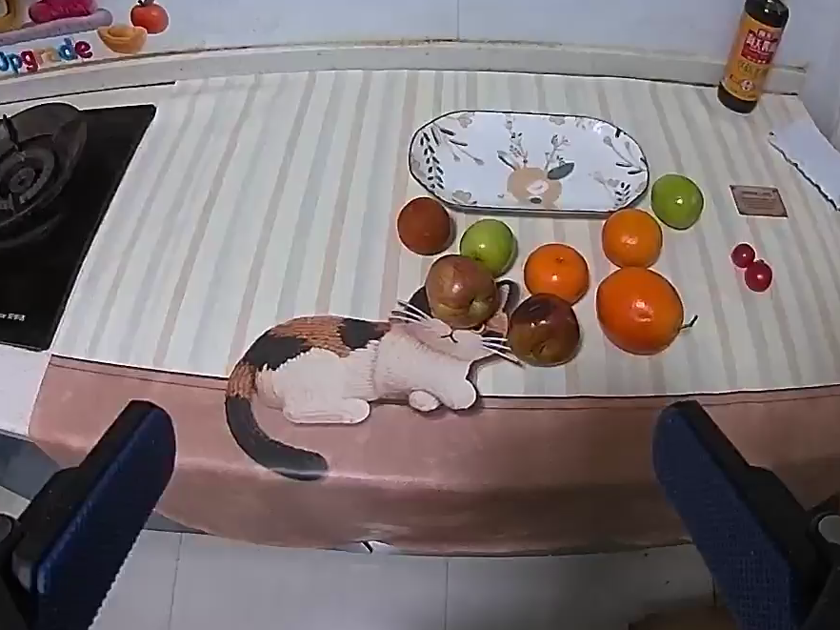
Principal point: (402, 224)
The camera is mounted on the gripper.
Question: Please state where the dark sauce bottle is relative to the camera as three numbers (x, y, z) in inches, using axes x right, y down, z forward.
Answer: (17.5, -9.8, 24.5)

Question: so where's the small brown card relative to the camera? x, y, z please, in inches, axes x right, y down, z forward.
Answer: (16.8, -1.7, 24.3)

